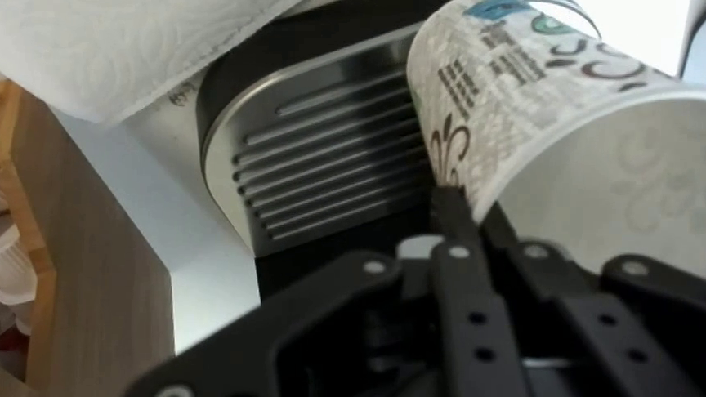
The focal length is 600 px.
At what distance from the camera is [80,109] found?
263mm

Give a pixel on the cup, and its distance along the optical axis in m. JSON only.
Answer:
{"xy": [519, 73], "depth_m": 0.160}

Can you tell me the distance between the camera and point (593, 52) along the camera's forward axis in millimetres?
158

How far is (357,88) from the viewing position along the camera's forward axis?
0.840ft

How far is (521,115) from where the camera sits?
0.148m

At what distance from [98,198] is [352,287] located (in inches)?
9.17

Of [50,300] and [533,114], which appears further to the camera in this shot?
[50,300]

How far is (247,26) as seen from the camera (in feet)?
0.852

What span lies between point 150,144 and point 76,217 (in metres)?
0.054

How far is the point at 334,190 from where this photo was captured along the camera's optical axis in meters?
0.306

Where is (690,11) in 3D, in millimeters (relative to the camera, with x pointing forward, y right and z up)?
(322, 183, 102)

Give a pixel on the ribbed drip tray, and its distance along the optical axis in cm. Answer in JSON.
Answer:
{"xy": [331, 154], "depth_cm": 28.4}

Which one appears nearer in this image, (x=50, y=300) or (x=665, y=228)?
(x=665, y=228)

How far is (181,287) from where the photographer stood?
0.413m

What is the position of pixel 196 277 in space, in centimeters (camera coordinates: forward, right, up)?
(40.7, -10.5, -5.3)

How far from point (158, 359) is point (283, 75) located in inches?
7.22

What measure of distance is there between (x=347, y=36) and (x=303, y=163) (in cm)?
6.7

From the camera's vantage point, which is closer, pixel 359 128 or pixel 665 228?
pixel 665 228

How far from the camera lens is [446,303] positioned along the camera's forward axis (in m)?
0.102
